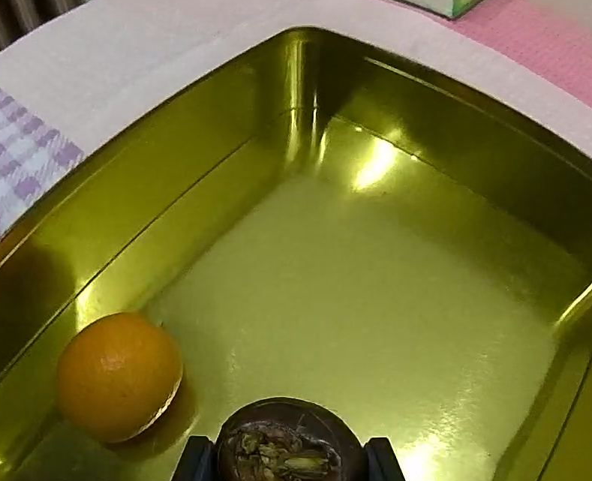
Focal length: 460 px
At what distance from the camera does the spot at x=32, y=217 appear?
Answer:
130mm
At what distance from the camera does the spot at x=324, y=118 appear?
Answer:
221mm
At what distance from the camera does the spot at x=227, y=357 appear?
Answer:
152mm
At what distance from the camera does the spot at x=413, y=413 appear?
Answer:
140mm
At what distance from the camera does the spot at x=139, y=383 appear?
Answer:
120mm
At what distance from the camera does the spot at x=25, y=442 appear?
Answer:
131mm
